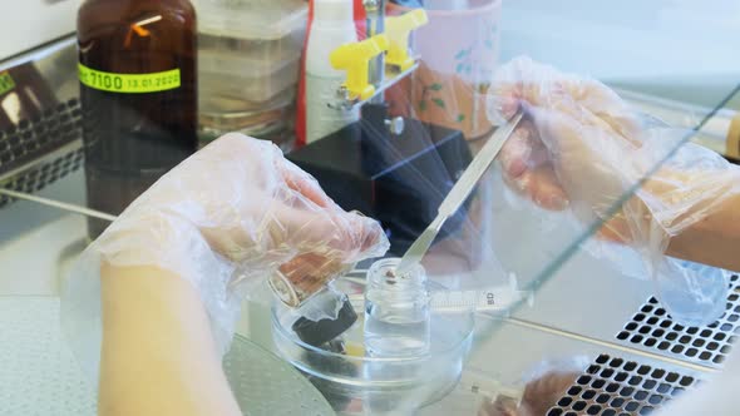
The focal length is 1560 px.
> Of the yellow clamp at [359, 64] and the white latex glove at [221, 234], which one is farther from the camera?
The yellow clamp.
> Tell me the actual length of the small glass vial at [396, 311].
5 centimeters.
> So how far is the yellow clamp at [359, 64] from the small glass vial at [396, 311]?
23 centimeters.
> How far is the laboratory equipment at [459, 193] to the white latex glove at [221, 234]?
18 centimeters.
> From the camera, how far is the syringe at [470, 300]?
82 centimeters.
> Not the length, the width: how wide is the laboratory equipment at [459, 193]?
1 centimeter.
